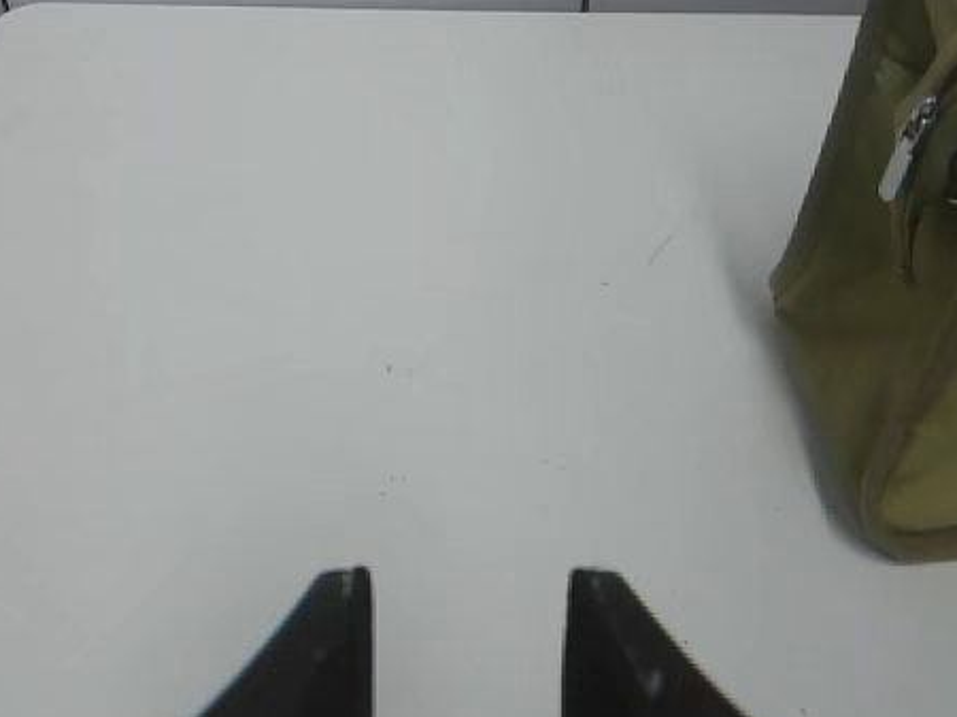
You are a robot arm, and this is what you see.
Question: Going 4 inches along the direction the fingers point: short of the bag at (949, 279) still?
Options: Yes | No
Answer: Yes

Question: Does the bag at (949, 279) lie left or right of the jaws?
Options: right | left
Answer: right

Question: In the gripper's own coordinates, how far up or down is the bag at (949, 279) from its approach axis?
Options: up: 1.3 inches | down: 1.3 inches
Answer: down: 1.3 inches

